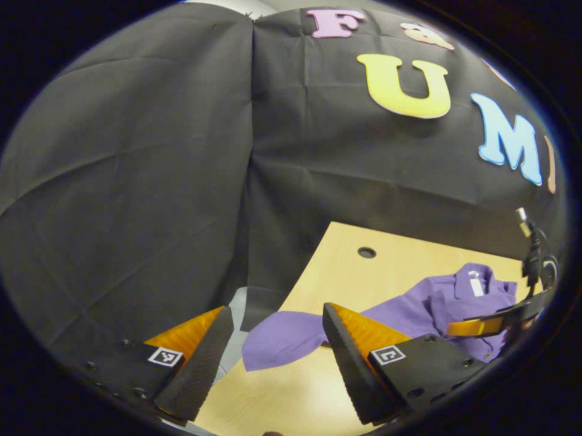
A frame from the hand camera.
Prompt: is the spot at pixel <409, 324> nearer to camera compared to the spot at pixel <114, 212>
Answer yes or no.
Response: Yes.

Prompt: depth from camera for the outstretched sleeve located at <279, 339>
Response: 28.9 cm.

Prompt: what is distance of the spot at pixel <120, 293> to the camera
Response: Close to 37.7 cm.

